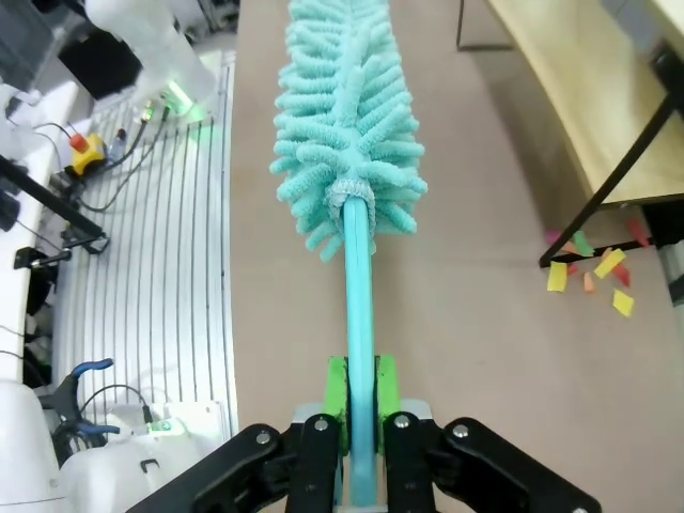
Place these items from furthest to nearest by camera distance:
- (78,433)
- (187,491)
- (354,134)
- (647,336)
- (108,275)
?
(108,275)
(78,433)
(647,336)
(354,134)
(187,491)

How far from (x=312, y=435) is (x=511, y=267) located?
1.300ft

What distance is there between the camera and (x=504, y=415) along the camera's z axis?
1.239 feet

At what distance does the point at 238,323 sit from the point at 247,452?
410mm

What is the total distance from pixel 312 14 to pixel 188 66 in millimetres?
693

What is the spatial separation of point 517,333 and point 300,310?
261mm

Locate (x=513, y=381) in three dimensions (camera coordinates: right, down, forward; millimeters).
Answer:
(204, 126, 387)

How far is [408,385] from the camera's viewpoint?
41.9 centimetres

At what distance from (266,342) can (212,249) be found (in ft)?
0.891

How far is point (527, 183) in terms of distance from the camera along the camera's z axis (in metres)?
0.450

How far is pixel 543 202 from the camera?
1.432ft

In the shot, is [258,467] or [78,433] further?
[78,433]

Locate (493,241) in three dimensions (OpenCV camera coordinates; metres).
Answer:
(0.197, -0.032, 0.442)

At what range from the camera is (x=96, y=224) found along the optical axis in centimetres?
74.9

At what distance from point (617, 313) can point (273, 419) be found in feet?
1.420

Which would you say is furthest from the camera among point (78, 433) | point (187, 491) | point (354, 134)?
point (78, 433)

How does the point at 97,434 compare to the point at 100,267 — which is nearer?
the point at 97,434

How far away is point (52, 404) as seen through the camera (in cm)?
54.5

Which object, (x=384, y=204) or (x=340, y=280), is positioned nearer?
(x=384, y=204)

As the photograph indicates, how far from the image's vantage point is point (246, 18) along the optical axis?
0.716 m

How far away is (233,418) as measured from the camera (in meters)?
0.578

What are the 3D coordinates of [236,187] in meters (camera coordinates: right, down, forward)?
(-0.135, -0.116, 0.550)

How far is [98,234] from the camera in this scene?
727 millimetres
